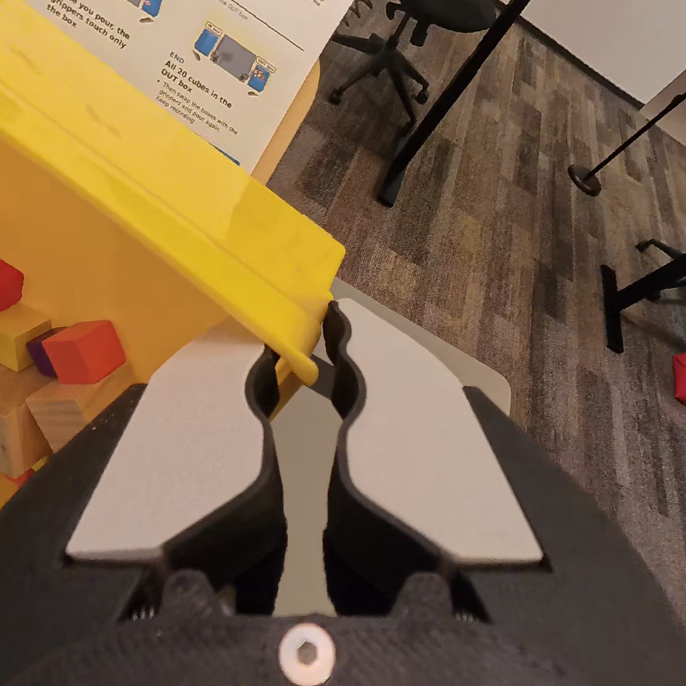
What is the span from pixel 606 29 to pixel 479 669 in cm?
483.8

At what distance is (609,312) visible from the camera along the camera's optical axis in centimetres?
234.0

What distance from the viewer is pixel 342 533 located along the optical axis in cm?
7.3

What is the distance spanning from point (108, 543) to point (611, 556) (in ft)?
0.229

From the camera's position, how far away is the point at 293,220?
14.6cm

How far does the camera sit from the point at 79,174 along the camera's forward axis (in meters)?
0.099

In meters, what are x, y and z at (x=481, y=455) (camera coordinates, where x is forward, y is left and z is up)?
(0.081, -0.023, -0.019)

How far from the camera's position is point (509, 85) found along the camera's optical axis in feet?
10.419

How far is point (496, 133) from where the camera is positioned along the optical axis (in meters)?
2.757

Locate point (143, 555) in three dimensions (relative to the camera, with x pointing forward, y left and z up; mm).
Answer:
(61, 27, -29)

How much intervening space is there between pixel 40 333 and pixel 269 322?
0.585 feet

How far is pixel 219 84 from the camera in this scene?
0.335 metres

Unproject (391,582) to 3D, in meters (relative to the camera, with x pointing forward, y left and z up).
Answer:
(0.072, -0.007, -0.037)

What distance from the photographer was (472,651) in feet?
0.169

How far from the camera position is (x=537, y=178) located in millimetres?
2724
